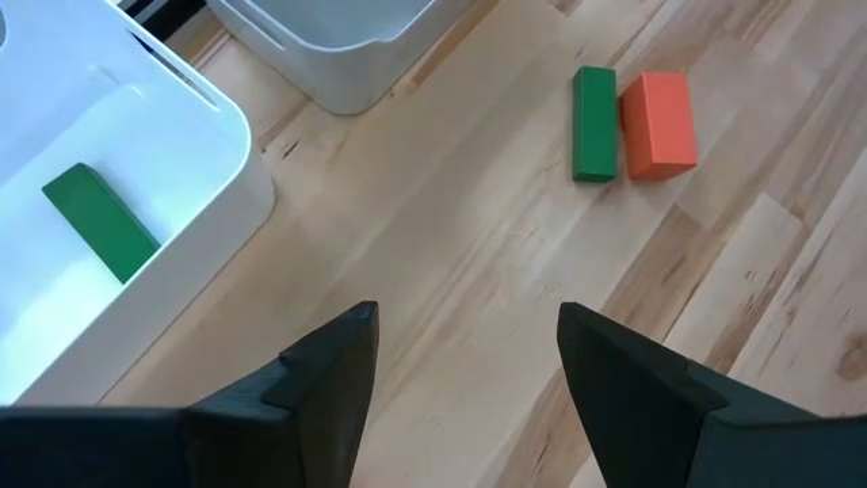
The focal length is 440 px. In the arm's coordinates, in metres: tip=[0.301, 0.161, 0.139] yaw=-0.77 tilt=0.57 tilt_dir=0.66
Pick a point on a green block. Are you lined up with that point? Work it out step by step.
Green block: at (99, 221)
Spot straight below the gripper: (433, 335)
Offset right in the image: about -0.183 m
Offset up in the image: about 0.059 m
Image right, in the arm's axes = (cos(yaw), sin(yaw)) = (cos(-0.77), sin(-0.77)) = (0.718, -0.696)
Image up, in the arm's axes = (-sin(yaw), cos(yaw)) = (0.696, 0.718)
Move = offset right * image right + offset up * image up = -0.183 * (0.718, -0.696) + 0.059 * (0.696, 0.718) = (-0.090, 0.170) m
Target = tip + move = (0.301, 0.161) + (-0.090, 0.170) = (0.211, 0.331) m
Length of the move = sqrt((-0.090)^2 + 0.170^2) = 0.192 m
Lined up (within 0.02 m)? 0.192 >= 0.02, so no
